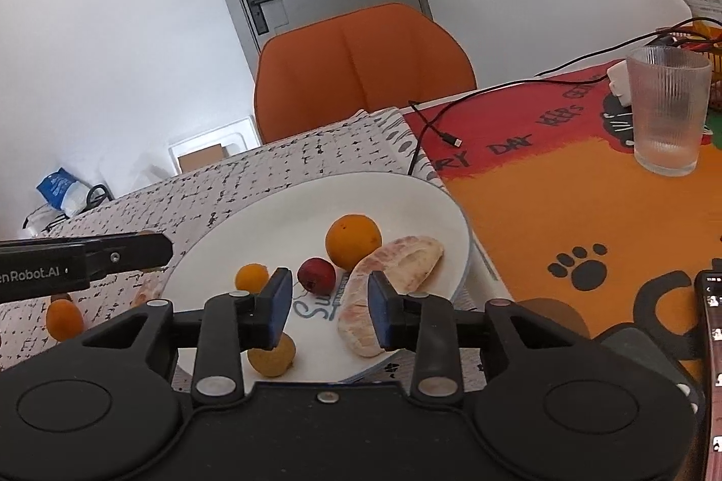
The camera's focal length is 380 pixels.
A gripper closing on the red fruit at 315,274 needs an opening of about 2.5 cm.
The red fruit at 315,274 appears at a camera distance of 23.5 cm.
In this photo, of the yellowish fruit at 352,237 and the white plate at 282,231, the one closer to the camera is the yellowish fruit.
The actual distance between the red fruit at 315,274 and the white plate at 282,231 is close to 7.8 cm.
